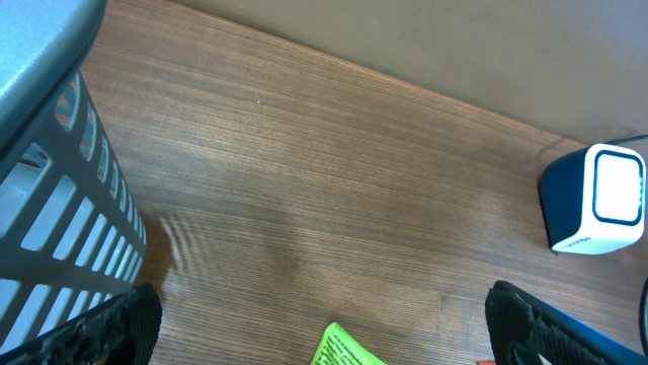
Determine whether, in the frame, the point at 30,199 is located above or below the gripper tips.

Above

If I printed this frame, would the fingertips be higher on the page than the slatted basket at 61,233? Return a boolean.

False

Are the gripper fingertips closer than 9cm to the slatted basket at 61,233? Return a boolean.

False

